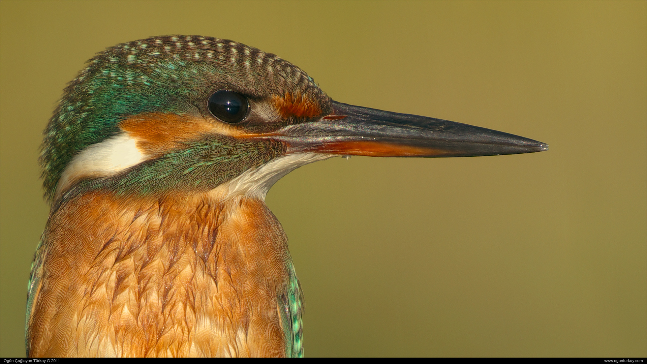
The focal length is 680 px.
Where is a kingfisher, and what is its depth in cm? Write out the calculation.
Location: (196, 198)
Opposite edges: (29, 295), (533, 140)
Apparent span = sqrt((533 - 29)**2 + (295 - 140)**2) = 527 px
Real span ~ 8.3 cm
Distance from the camera = focal length * real span / apparent span = 680 * 8.3 / 527 = 10.7 cm
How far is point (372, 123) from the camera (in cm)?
11.6
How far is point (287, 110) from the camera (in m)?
0.111
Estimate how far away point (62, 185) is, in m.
0.111
